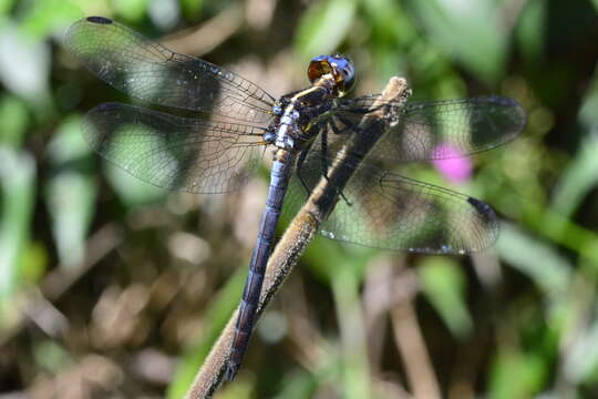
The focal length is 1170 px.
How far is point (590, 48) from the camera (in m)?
0.236
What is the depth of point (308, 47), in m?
0.211
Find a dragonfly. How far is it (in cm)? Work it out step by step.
Position in the image: (291, 143)
Endpoints: (65, 43), (494, 213)
Size in pixels = √((494 − 65)² + (213 − 43)²) = 461 px
Physical size ≈ 6.4 cm
Depth = focal length × physical size / size in pixels = 1170 × 6.4 / 461 = 16.2 cm
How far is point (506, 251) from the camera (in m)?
0.220
